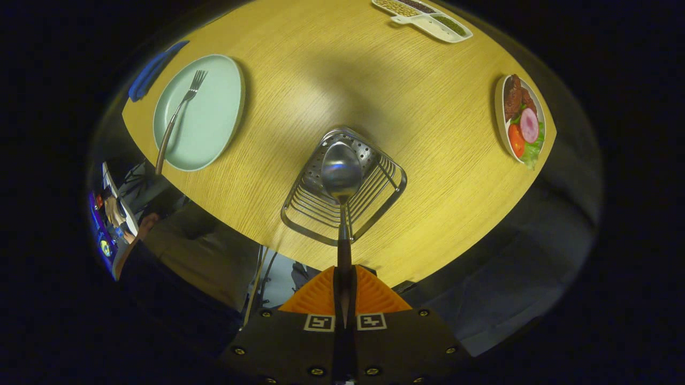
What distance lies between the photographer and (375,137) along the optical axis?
0.653 feet

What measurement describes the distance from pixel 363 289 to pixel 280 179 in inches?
7.42

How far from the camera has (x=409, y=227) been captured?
274 mm

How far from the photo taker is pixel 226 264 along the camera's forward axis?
33.2 cm

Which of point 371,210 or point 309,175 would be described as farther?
point 371,210

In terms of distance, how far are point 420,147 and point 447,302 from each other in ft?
2.095

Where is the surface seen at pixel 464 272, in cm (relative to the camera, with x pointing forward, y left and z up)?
(48.1, -42.5, -30.4)

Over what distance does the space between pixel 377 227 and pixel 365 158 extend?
12.9cm

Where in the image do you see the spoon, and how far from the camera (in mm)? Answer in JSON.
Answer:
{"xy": [341, 171], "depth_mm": 165}

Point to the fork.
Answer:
(190,95)

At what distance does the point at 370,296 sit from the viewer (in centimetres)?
9.2

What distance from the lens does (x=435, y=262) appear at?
13.23 inches

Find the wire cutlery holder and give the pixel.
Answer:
(374, 200)

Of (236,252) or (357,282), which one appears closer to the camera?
(357,282)

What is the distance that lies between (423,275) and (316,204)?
1.089 feet

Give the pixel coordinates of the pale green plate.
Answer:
[206, 114]

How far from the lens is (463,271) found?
0.483 metres

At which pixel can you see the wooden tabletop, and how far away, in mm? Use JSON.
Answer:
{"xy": [374, 91], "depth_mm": 168}

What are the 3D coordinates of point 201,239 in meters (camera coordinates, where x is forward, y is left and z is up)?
(0.321, 0.372, -0.118)

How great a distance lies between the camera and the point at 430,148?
0.673ft

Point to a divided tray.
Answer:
(423, 16)

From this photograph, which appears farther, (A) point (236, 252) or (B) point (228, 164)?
(A) point (236, 252)

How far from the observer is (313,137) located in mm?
198
